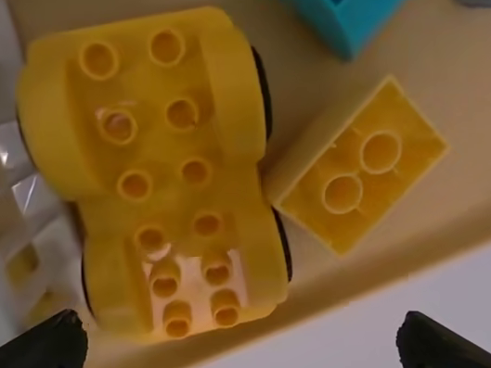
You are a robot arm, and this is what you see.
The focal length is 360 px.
The yellow block at pixel x=358, y=166 is at a depth of 10.6cm.
A gripper closing on the yellow block at pixel x=358, y=166 needs an opening of about 4.7cm.
The real-world distance between the teal block at pixel x=347, y=6 and the yellow block at pixel x=358, y=166 is approximately 4.3cm.
Looking through the camera, the teal block at pixel x=347, y=6 is about 9.2cm away.
